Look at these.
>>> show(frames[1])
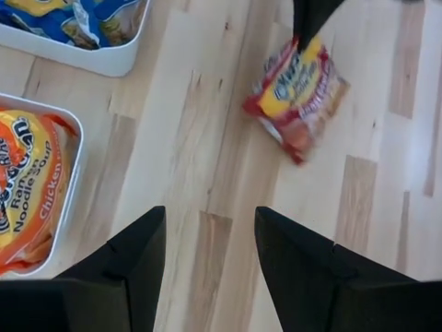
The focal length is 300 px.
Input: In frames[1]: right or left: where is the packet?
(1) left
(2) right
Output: (2)
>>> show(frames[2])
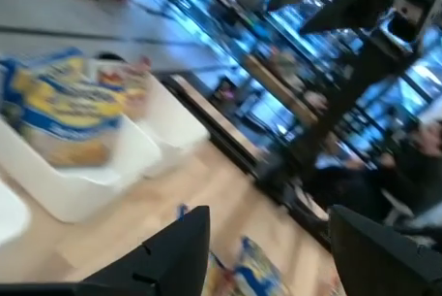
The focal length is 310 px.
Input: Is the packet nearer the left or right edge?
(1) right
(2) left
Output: (2)
